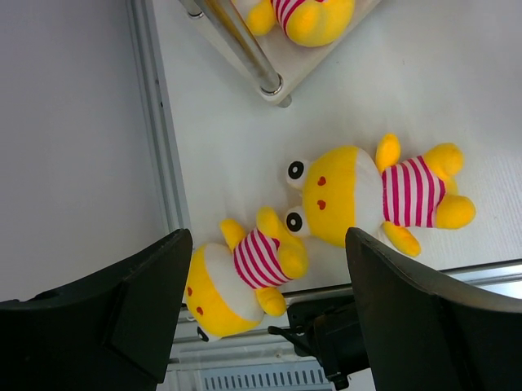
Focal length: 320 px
Give the distance from the end effector fingertips to the yellow toy at (351, 191). Use mm. Answer in JSON.
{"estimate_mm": 223}
The shelf leg at (222, 12) — how far ahead of the fingertips along the approach axis in mm? Answer in JSON.
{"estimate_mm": 180}
Side offset from my fingertips to the shelf leg at (222, 12) in mm? Answer in JSON. Use signs: + is left.
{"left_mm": 35}
